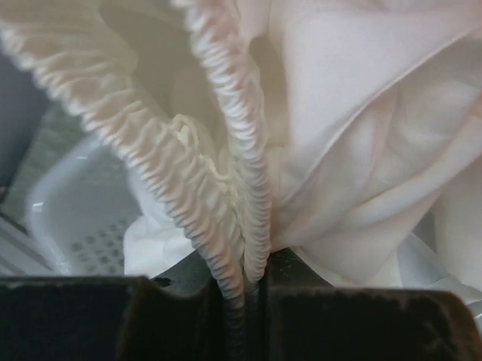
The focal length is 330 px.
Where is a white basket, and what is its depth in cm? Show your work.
Pixel: (83, 210)
Edge pixels: (46, 258), (126, 185)
Apparent span = √((126 − 46)² + (258 − 185)²) = 108 px
Real span ≈ 8.9 cm
Distance = focal length × real span / apparent span = 330 × 8.9 / 108 = 27.2 cm
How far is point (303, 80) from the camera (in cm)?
9.3
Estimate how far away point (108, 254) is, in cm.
28.0
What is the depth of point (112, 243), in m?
0.290
